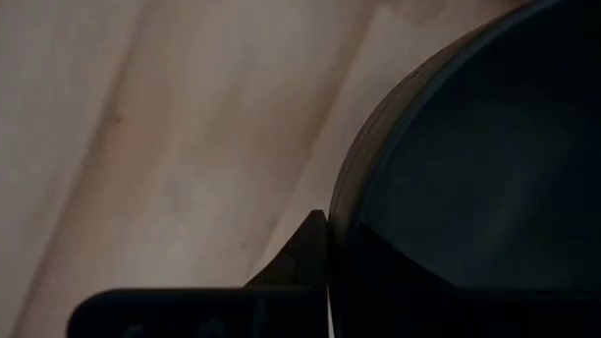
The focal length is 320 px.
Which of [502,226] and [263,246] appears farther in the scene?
[263,246]

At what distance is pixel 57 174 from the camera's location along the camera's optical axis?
0.204 m

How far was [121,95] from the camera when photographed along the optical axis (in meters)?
0.203

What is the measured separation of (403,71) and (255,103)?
11.6 centimetres

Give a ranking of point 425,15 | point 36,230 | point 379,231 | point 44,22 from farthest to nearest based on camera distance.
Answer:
1. point 425,15
2. point 36,230
3. point 44,22
4. point 379,231

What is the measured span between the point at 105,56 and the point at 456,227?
0.715 ft

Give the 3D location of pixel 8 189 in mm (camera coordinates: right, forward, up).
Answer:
(-184, 199, -13)

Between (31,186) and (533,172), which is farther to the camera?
(31,186)

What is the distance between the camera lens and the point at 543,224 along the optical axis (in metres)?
0.136

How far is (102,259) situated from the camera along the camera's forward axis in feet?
0.727

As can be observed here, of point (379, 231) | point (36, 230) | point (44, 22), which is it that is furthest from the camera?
point (36, 230)

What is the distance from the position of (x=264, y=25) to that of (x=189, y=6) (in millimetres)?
48

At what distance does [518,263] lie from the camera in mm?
137

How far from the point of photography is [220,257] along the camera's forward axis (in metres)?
0.241

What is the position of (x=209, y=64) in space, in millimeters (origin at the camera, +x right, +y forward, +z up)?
(-60, 211, 69)

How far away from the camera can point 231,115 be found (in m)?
0.221

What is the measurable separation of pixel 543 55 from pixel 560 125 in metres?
0.032

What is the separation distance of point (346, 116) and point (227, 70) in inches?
3.60

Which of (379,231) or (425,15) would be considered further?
(425,15)

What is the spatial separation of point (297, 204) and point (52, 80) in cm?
17.7

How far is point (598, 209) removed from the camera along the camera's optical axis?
0.134 m

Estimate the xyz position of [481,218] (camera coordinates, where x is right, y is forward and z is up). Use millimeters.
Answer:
(77, 133, -21)

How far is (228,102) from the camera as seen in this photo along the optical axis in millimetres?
219
